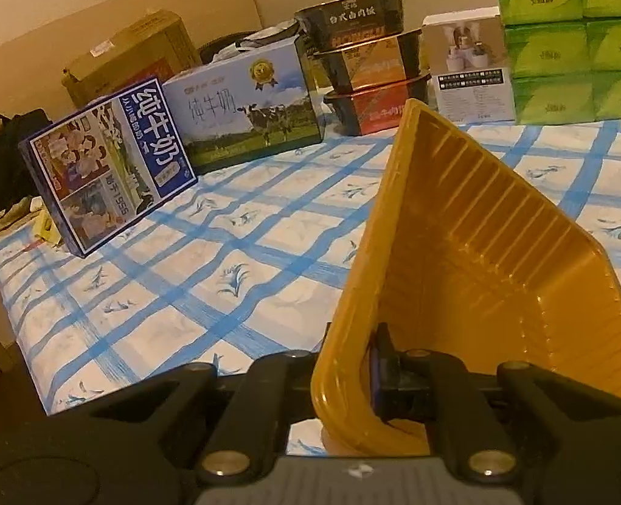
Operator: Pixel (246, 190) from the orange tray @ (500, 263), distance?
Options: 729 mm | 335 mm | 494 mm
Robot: 494 mm
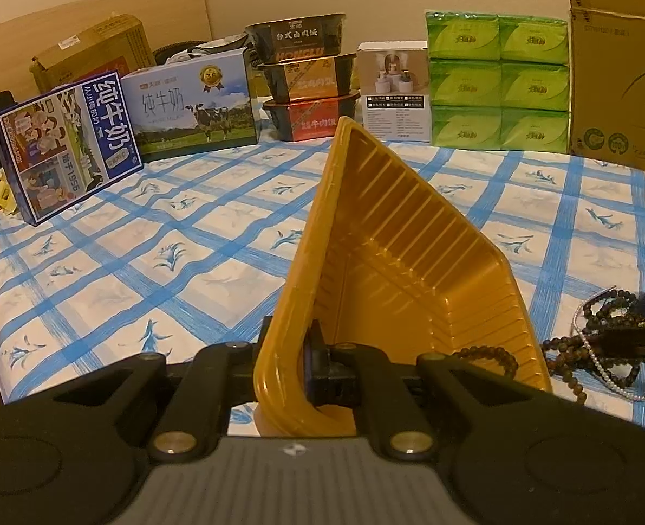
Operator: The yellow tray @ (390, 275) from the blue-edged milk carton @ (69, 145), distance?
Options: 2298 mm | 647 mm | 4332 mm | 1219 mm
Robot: 647 mm
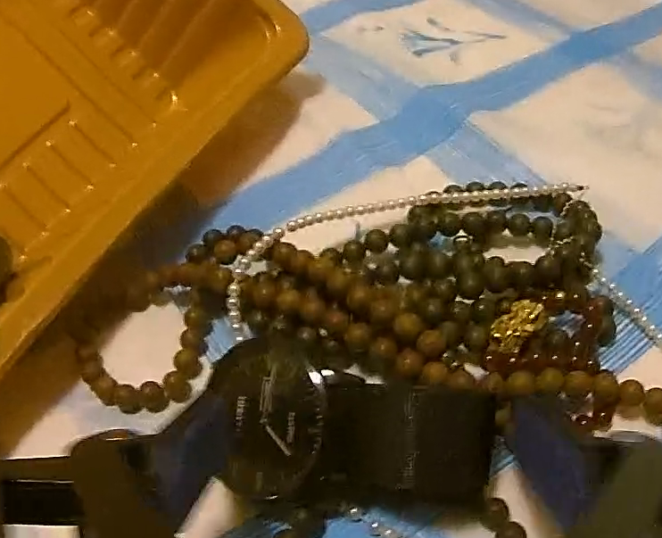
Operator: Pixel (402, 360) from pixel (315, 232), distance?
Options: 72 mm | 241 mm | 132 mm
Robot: 72 mm
